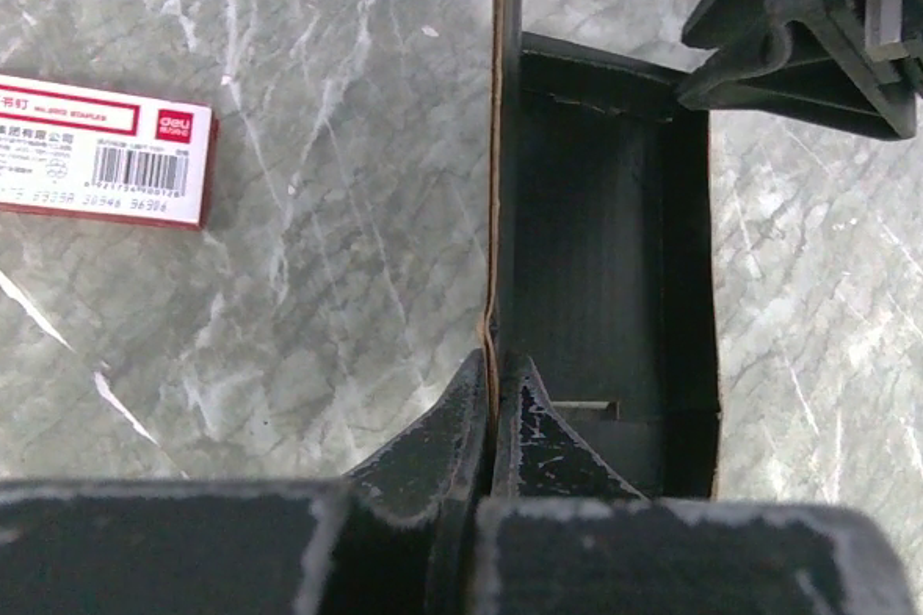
The distance from the fingertips to the barcode card at (57, 148) is 15.5 cm.
